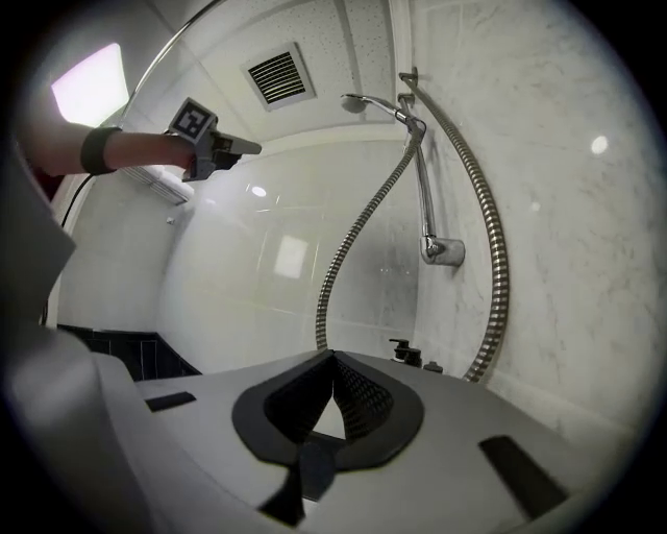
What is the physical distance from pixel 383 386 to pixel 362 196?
598 mm

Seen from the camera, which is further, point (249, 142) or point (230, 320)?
point (230, 320)

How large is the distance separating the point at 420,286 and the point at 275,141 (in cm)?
101.2

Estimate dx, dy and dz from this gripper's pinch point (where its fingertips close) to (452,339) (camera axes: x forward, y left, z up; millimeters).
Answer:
(92, -185, -52)

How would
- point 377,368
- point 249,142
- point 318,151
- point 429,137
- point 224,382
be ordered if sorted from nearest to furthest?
point 224,382 → point 377,368 → point 249,142 → point 429,137 → point 318,151

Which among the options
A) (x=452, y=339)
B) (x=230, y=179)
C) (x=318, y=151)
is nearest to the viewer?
(x=452, y=339)

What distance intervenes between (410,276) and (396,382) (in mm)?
435

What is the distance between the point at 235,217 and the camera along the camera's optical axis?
27.02 inches

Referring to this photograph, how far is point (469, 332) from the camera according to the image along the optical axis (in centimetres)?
16.0

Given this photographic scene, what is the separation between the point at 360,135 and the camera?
0.615 meters

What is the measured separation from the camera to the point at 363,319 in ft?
1.490

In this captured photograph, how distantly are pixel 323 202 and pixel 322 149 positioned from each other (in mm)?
349

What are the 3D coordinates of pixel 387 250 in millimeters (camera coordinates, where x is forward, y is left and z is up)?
(486, -161, 64)

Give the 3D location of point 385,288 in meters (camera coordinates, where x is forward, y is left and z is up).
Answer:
(0.462, -0.147, -0.053)

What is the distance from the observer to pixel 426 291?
1.189 feet

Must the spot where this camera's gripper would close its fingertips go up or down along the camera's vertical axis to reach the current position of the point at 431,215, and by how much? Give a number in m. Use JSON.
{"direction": "up", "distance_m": 0.148}

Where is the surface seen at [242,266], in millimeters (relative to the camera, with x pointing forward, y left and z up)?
(600, 392, 18)

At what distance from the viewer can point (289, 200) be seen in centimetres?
62.5

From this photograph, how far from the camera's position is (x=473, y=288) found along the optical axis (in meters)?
0.167

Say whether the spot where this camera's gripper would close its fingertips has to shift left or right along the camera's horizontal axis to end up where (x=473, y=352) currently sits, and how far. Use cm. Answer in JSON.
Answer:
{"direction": "right", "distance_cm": 17.2}

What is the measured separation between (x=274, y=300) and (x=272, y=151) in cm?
82.7

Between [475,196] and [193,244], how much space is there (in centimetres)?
118.2

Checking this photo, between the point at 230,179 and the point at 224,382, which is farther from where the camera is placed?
the point at 230,179

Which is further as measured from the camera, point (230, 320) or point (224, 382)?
point (230, 320)

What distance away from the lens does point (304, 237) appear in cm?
56.3

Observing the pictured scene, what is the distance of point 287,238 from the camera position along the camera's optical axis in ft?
1.902

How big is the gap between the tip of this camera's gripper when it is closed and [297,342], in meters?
0.431
